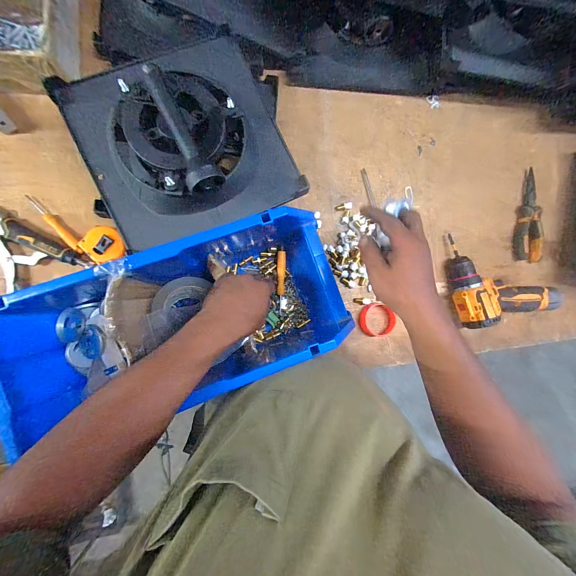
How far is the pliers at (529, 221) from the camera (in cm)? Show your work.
Opposite edges: (529, 167), (529, 263)
Physical size across the line of sight ≈ 21.1 cm
Size in pixels = 263 − 167 = 96 px
Focal length ≈ 260 px
Depth = focal length × physical size / size in pixels = 260 × 21.1 / 96 = 57.1 cm
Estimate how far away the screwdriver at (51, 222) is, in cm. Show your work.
Opposite edges: (25, 195), (82, 253)
Physical size across the line of sight ≈ 14.1 cm
Size in pixels = √((82 − 25)² + (253 − 195)²) = 81 px
Depth = focal length × physical size / size in pixels = 260 × 14.1 / 81 = 45.3 cm
